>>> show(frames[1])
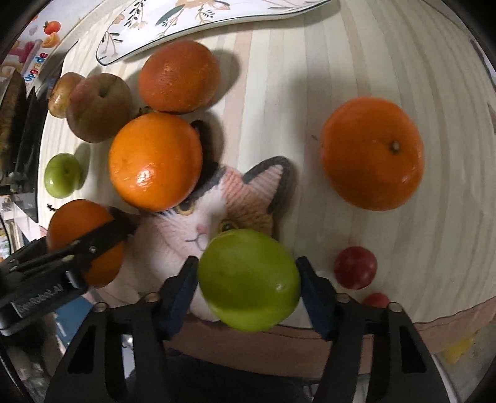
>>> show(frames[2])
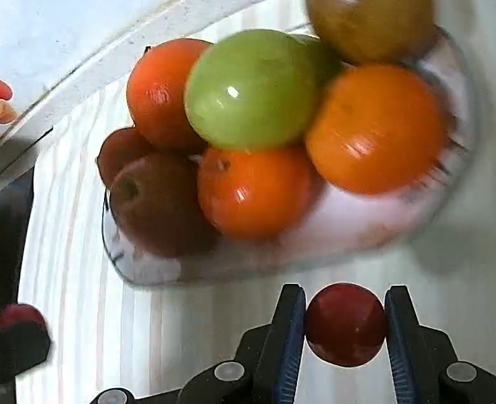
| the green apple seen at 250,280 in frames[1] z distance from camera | 7.9 centimetres |
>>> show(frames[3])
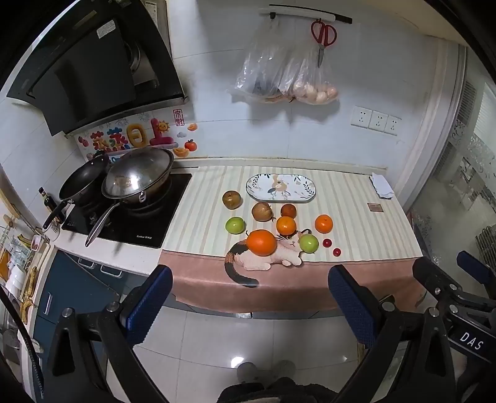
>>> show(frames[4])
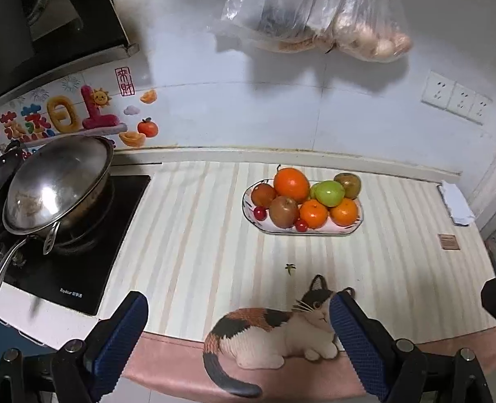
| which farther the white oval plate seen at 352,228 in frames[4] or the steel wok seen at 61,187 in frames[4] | the white oval plate |
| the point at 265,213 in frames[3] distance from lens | 61.3 centimetres |
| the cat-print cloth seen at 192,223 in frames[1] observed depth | 12.2 centimetres |
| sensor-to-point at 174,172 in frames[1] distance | 8.6 centimetres |
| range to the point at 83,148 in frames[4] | 47.7 centimetres |
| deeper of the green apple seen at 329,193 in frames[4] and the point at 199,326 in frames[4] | the green apple seen at 329,193 in frames[4] |
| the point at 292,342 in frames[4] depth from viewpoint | 36.5 centimetres |
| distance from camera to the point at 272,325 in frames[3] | 105.1 centimetres |
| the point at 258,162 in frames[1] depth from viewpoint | 10.8 centimetres |
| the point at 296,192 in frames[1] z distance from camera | 10.5 centimetres |
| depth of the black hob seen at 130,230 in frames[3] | 62.2 centimetres |
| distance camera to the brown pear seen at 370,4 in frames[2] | 14.9 centimetres |
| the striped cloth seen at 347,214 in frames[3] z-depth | 65.3 centimetres |
